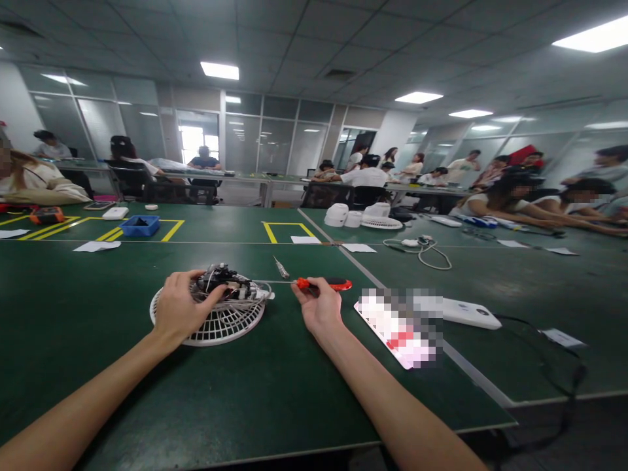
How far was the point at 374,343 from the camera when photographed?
402mm

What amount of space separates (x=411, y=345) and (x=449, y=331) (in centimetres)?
13.0

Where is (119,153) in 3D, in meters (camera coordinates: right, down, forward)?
(-2.130, -1.232, 1.936)

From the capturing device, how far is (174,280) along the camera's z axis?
0.930 feet

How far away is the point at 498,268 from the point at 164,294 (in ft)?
3.421

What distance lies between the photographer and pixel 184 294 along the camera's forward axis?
0.271 m

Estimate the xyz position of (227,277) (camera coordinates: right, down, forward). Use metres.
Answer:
(-0.152, 0.100, 0.336)

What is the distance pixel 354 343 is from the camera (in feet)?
0.988

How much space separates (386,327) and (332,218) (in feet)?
2.577

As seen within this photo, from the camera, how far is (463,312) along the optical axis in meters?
0.501

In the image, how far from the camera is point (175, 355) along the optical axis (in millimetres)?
268

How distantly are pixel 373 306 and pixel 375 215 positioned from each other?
0.787 meters

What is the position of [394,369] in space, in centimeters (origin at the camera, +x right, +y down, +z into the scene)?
(12.6, 29.0, 35.7)

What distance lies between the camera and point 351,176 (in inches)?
117.50

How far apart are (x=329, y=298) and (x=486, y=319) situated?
14.40 inches

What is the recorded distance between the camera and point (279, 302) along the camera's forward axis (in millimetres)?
445

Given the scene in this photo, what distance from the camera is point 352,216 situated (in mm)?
1105
